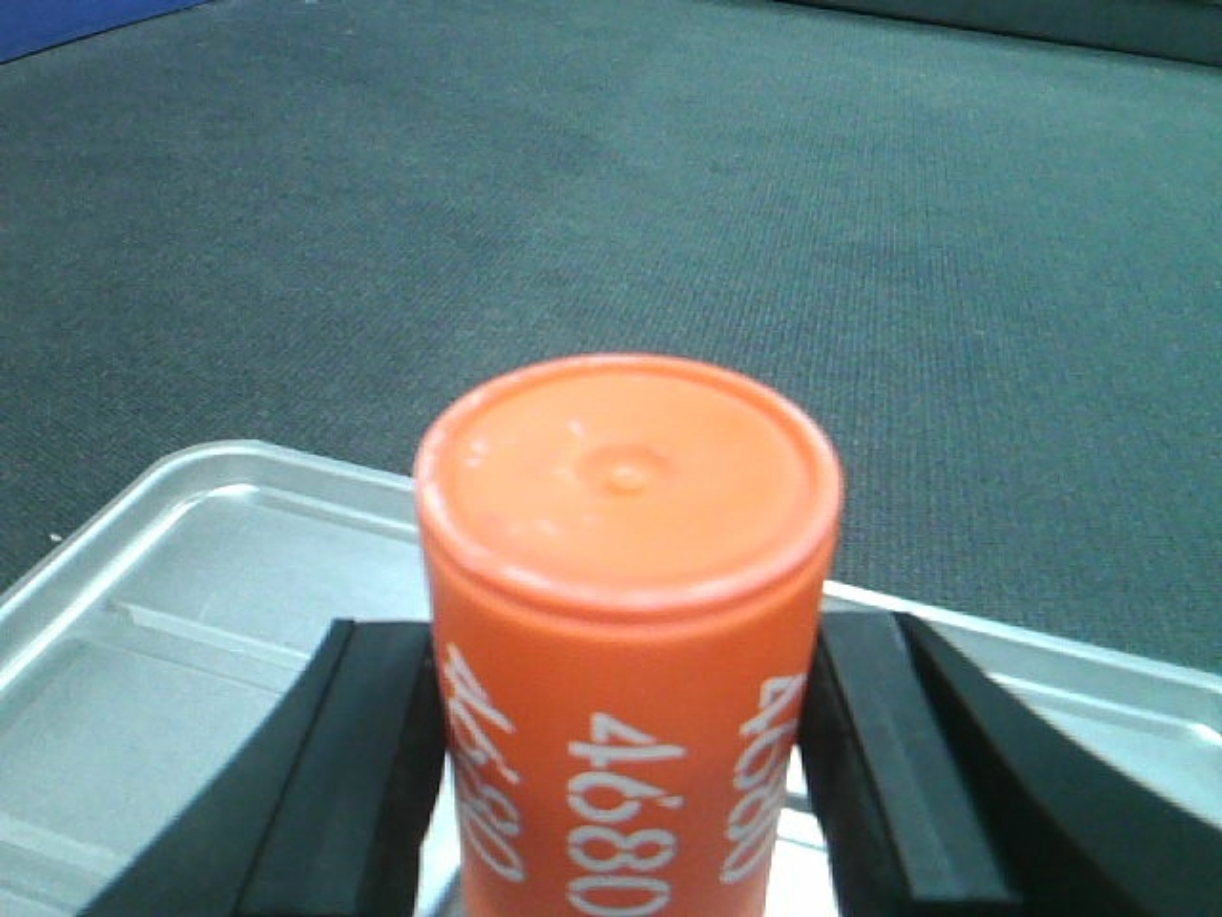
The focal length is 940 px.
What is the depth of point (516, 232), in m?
0.334
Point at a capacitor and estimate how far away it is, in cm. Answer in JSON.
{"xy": [623, 574], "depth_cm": 8.2}
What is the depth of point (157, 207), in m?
0.319
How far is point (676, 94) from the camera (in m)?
0.494
